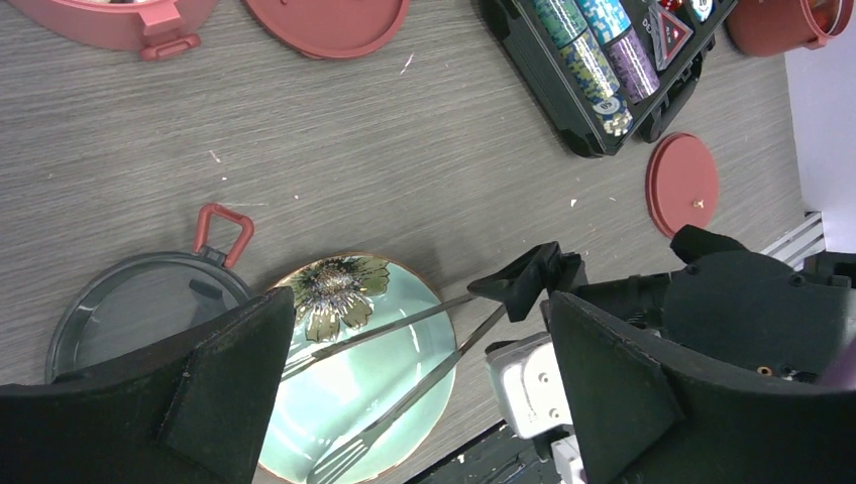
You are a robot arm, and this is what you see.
**Is the gap between the fingertips and the red inner lid at (334, 29) smaller than 26 inches?**
yes

**Say whether the arm needs to shift left or right to align with the pale green flowered plate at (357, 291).**
Left, judging by the image.

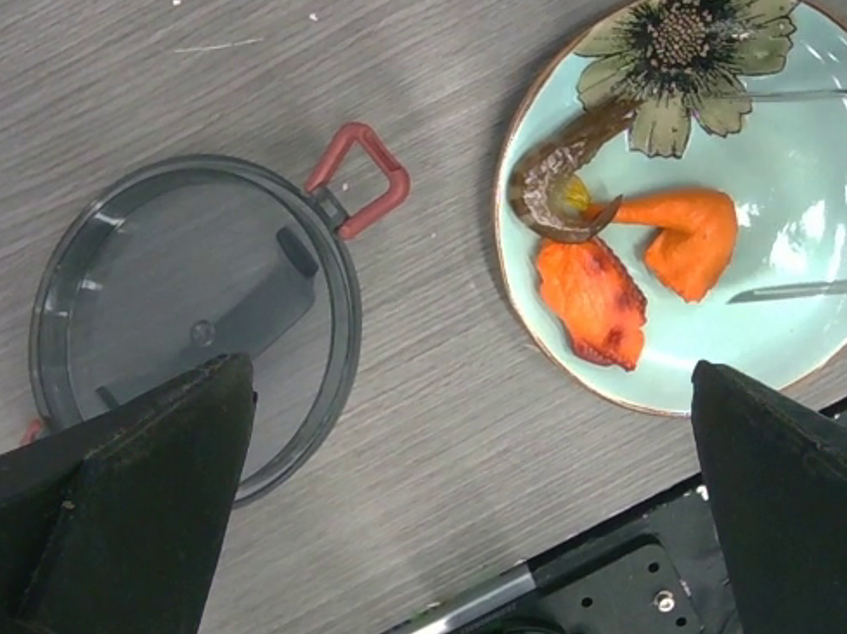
**Is the gap between the fingertips and the pale green plate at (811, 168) smaller than 25 inches?**
yes

**Say whether the arm needs to shift left or right to align with the top lid.**
Left, judging by the image.

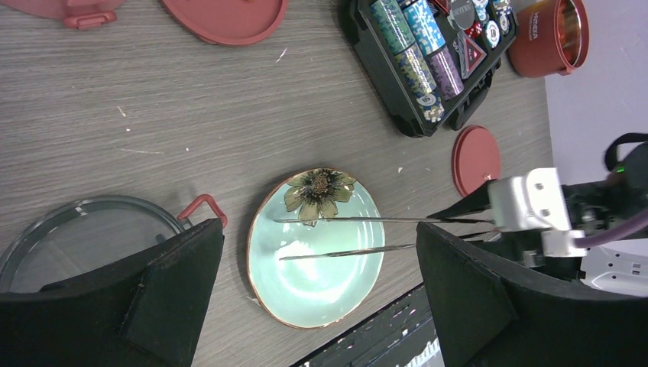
**Is the gap between the fingertips and the pale green plate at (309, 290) smaller than 4.9 inches?**
no

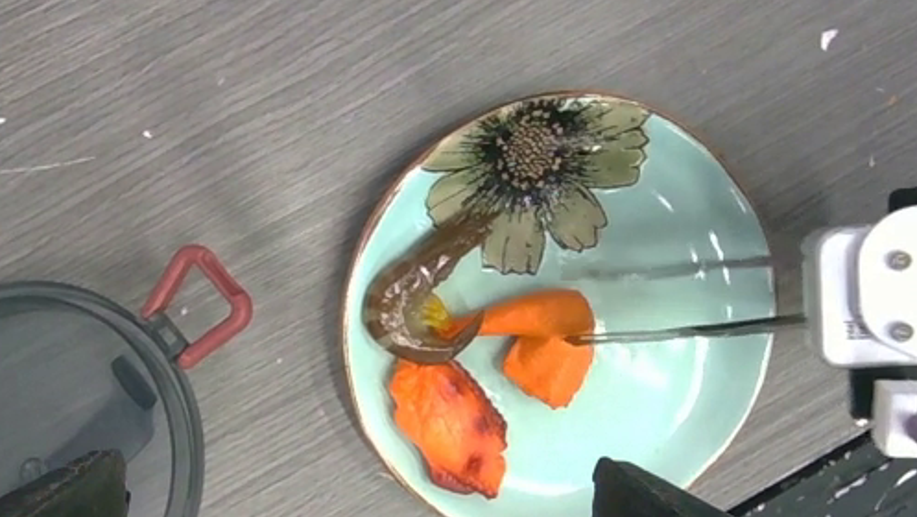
**Is the gap between the fingertips and the pale green plate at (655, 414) smaller than 5 inches?**
no

